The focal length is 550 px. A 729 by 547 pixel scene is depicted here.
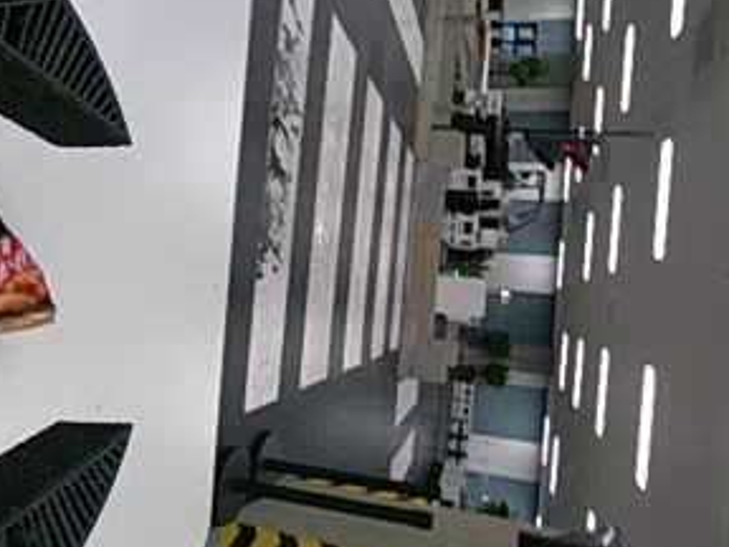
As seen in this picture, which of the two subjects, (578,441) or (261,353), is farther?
(578,441)

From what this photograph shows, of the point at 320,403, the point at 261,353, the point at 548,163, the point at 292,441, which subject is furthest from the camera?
the point at 548,163

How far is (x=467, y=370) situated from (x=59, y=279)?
14.48 metres

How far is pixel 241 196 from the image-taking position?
2306 millimetres

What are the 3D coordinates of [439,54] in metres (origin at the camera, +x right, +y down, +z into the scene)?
(0.894, -2.671, 6.801)

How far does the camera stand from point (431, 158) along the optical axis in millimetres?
6797

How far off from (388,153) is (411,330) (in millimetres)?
2509

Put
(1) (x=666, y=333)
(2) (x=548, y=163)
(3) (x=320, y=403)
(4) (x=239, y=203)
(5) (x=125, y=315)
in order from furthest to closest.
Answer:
(2) (x=548, y=163) > (1) (x=666, y=333) > (3) (x=320, y=403) > (4) (x=239, y=203) > (5) (x=125, y=315)

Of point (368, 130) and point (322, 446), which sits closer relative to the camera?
point (322, 446)

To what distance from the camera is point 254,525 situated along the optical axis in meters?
2.36

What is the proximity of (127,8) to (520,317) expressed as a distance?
14503 millimetres

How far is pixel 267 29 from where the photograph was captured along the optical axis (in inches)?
95.57

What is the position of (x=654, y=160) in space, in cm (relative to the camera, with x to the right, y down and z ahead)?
(332.5, -130.0, 658.0)

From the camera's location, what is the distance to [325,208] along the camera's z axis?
3432 mm

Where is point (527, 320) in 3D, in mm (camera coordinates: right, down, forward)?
(4097, 1191, 14228)

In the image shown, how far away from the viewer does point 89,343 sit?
0.43m

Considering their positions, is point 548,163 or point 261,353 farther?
point 548,163

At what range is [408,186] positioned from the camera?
624.4 centimetres

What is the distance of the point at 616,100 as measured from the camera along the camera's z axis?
9023 mm

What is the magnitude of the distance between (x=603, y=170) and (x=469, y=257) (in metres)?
2.63

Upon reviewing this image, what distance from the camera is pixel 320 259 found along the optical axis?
11.128 feet

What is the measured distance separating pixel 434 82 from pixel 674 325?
373.5 cm

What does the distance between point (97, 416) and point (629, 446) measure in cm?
714.1
